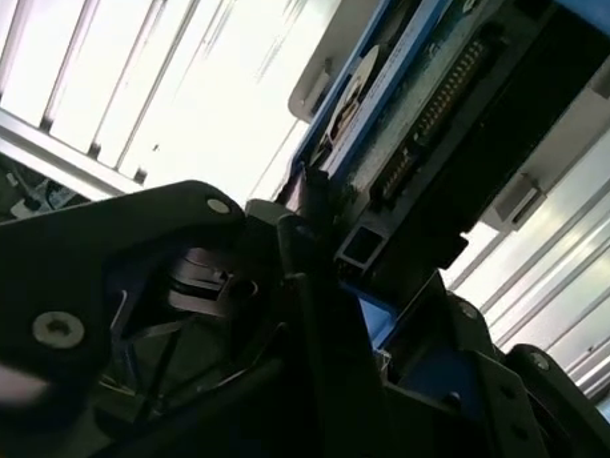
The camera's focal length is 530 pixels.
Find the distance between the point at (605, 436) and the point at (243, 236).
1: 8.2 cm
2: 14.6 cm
1

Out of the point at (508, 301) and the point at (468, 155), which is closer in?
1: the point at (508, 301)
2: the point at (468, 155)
2

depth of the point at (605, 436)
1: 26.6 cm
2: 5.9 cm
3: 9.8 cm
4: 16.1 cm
3

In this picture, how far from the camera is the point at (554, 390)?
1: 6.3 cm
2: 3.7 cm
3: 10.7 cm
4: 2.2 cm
3

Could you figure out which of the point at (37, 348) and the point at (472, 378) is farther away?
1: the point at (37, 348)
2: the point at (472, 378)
2

